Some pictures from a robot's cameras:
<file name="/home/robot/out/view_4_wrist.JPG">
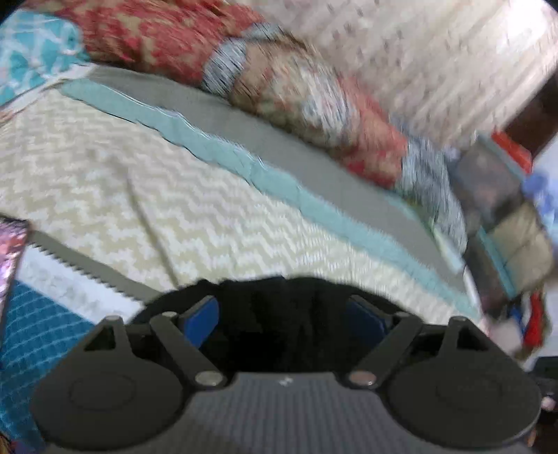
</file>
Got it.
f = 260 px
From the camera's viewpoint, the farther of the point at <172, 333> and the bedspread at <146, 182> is the bedspread at <146, 182>.
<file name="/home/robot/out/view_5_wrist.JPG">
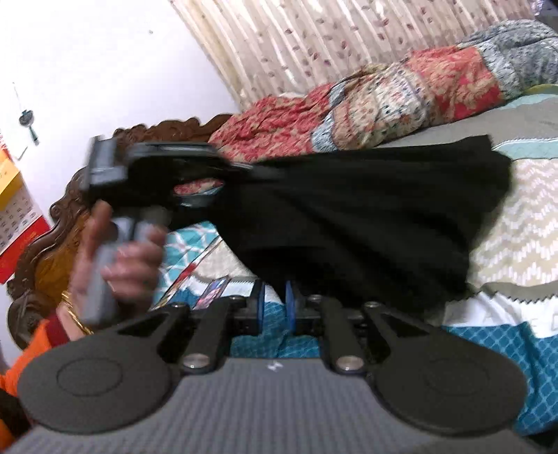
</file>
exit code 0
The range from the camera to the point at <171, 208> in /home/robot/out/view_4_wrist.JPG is 29.4 cm.
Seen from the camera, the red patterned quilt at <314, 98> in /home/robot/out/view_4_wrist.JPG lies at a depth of 59.4 cm.
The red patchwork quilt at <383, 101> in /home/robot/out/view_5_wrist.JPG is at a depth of 68.0 cm.
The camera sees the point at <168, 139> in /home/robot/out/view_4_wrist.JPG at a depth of 37.7 cm.
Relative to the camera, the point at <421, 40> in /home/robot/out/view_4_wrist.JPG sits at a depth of 85.6 cm.
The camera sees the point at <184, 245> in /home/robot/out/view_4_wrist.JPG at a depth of 27.4 cm.
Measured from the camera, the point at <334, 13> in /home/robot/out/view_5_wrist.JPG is 98.9 cm away.
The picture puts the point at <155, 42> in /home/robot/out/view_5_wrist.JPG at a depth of 114.7 cm.
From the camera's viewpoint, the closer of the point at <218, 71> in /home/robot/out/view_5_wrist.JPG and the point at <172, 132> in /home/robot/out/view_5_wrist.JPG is the point at <172, 132> in /home/robot/out/view_5_wrist.JPG.
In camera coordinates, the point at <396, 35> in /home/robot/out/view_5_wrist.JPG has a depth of 93.3 cm.
